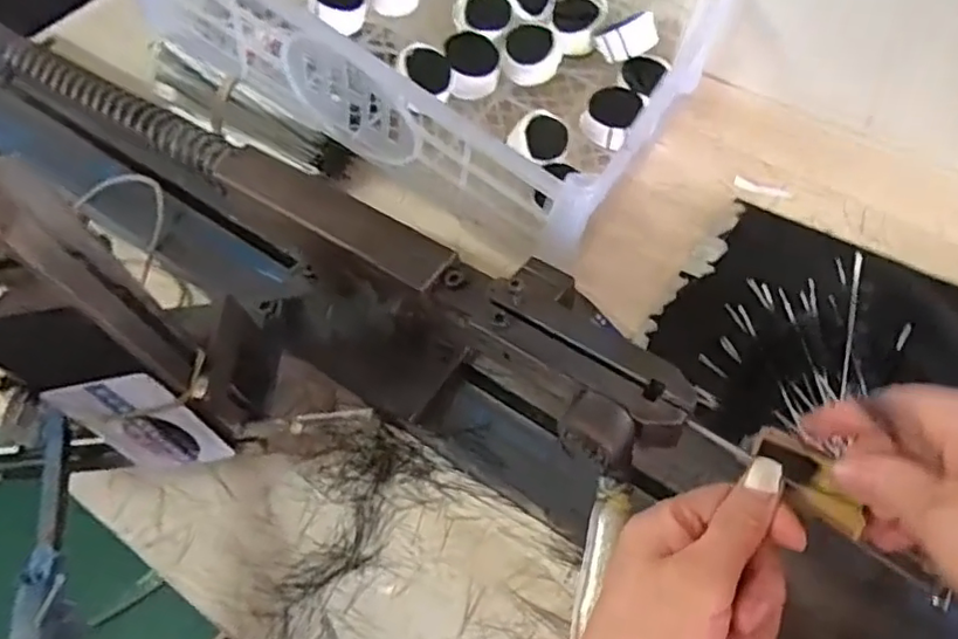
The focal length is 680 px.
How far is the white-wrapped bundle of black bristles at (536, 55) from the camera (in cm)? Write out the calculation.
Opposite edges: (531, 23), (531, 87)
Physical size ~ 5.6 cm
Apparent size = 87 - 23 = 64 px
Depth = focal length * physical size / apparent size = 680 * 5.6 / 64 = 59.5 cm
